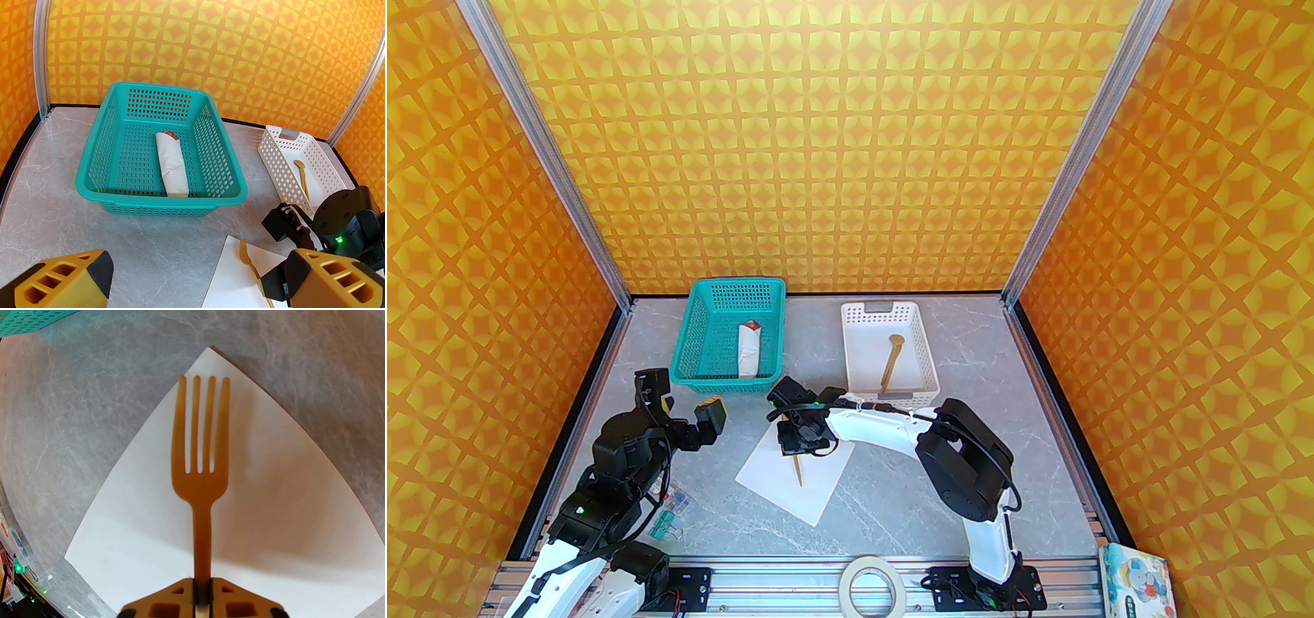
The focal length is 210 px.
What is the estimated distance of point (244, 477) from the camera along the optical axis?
0.326ft

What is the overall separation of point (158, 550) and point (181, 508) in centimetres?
3.3

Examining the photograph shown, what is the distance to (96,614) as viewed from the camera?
159 mm

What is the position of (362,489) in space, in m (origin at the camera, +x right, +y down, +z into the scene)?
(0.089, 0.012, 0.081)

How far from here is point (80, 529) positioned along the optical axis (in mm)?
139

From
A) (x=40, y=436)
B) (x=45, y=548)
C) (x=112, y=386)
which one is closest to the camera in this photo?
(x=112, y=386)

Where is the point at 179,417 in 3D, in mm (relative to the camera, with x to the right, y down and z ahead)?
(-6, -22, 95)

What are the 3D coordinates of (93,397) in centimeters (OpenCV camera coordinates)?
(-6.5, -4.5, 12.1)

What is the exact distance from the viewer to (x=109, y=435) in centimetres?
12.0

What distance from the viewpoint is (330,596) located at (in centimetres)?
9.0

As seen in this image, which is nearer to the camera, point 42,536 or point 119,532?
point 119,532

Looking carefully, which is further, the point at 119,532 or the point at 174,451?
the point at 119,532

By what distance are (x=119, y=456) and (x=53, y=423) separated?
76 millimetres

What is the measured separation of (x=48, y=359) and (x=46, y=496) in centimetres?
12.7

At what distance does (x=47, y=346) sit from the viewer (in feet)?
0.443

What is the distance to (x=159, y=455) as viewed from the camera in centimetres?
11.1

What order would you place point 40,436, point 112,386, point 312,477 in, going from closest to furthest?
point 312,477, point 112,386, point 40,436

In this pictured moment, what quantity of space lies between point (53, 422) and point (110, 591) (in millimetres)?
147

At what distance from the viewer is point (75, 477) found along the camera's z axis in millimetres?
134

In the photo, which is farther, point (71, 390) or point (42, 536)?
point (42, 536)

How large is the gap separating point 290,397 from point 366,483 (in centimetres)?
6.2

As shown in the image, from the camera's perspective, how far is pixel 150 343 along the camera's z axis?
0.106 metres

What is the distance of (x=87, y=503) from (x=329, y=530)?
15.4 cm
